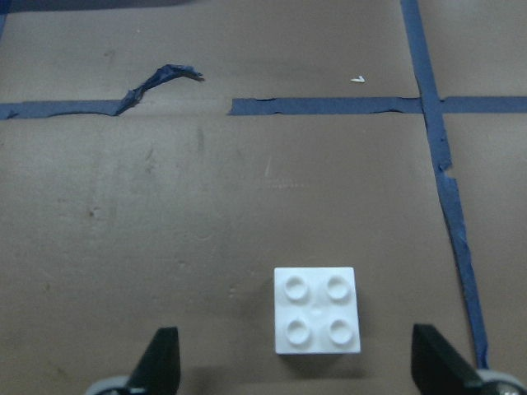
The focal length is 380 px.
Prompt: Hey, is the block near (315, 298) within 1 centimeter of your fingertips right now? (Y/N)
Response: N

